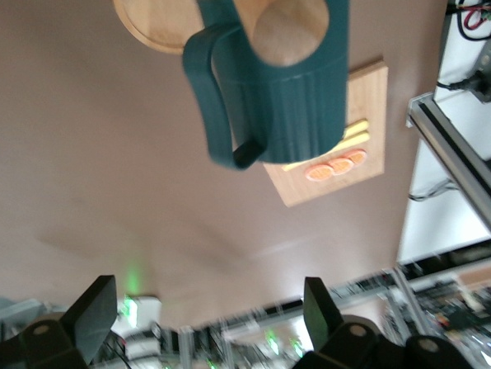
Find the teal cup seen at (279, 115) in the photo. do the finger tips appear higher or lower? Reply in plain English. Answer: In the photo, the finger tips appear lower than the teal cup seen at (279, 115).
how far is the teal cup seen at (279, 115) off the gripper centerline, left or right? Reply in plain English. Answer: The off-center distance of the teal cup from the gripper centerline is 35 millimeters right.
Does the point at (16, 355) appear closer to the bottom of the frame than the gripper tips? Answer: Yes.
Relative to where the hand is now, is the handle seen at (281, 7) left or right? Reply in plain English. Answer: To line up with the handle seen at (281, 7), the gripper must shift right.
